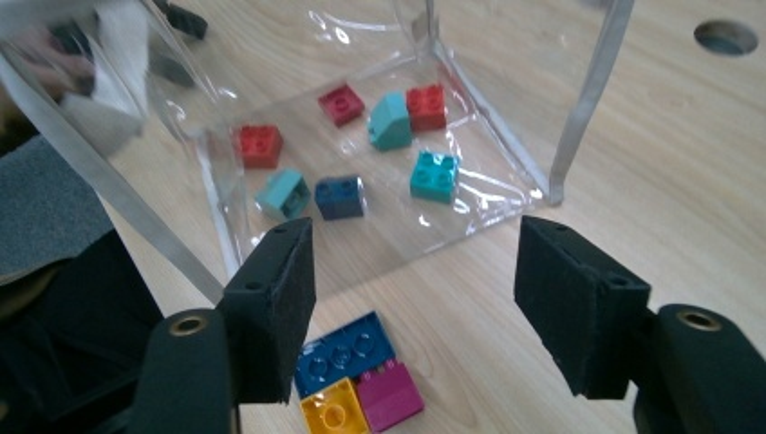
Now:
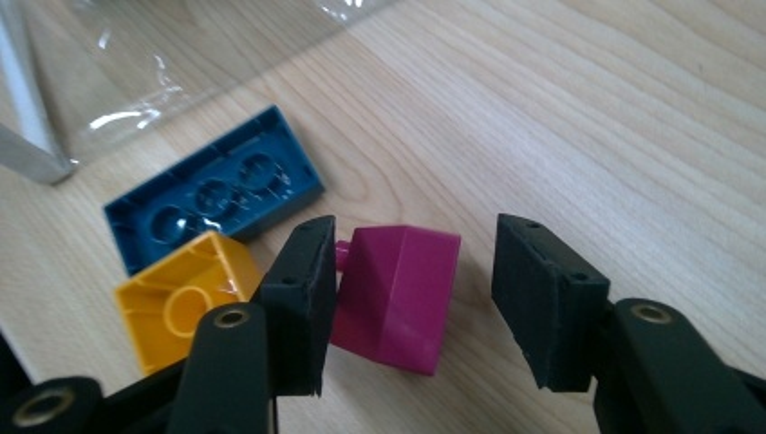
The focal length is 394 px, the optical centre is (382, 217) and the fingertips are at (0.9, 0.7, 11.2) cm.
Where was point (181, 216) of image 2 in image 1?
[324, 363]
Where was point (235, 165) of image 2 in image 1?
[352, 339]
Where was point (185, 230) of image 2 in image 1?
[326, 371]
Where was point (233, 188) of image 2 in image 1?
[351, 351]
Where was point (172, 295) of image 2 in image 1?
[326, 408]
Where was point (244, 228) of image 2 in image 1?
[358, 374]
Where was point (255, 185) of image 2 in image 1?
[362, 351]
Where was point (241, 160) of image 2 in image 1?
[355, 336]
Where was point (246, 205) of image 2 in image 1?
[358, 360]
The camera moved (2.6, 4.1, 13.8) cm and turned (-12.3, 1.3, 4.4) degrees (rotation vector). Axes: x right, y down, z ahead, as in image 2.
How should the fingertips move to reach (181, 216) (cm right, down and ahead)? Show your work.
Match in image 1: (324, 363)
Lens distortion: small
Corrected for the turn = (324, 363) rotated by (12.3, -1.3, -4.4) degrees = (326, 277)
Parallax in x = 326 - 181 = 145 px
Pixels from centre = 326 - 382 = -56 px
Depth = (focal length * move right - pixels from centre * move ahead) / parallax = (394 * 2.6 - (-56) * 13.8) / 145 = (1024.4 - (-772.8)) / 145 = 1797.2 / 145 = 12.4 cm
Right of the camera = (x - centre x) * depth / focal length = (181 - 382) * 12.4 / 394 = -6.3 cm
Down from the camera = (y - centre y) * depth / focal length = (216 - 217) * 12.4 / 394 = 0.0 cm
Offset = (right, down, depth) - fingertips = (-6.3, 0.0, 12.4) - (0.9, 0.7, 11.2) = (-7.2, -0.7, 1.2) cm
Would the fingertips close on that exact spot? no
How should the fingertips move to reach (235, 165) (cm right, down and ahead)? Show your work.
Match in image 1: (352, 339)
Lens distortion: small
Corrected for the turn = (352, 339) rotated by (12.3, -1.3, -4.4) degrees = (350, 253)
Parallax in x = 350 - 235 = 115 px
Pixels from centre = 350 - 382 = -32 px
Depth = (focal length * move right - pixels from centre * move ahead) / parallax = (394 * 2.6 - (-32) * 13.8) / 115 = (1024.4 - (-441.6)) / 115 = 1466 / 115 = 12.7 cm
Right of the camera = (x - centre x) * depth / focal length = (235 - 382) * 12.7 / 394 = -4.7 cm
Down from the camera = (y - centre y) * depth / focal length = (165 - 217) * 12.7 / 394 = -1.7 cm
Offset = (right, down, depth) - fingertips = (-4.7, -1.7, 12.7) - (0.9, 0.7, 11.2) = (-5.6, -2.4, 1.5) cm
Would the fingertips close on that exact spot? no
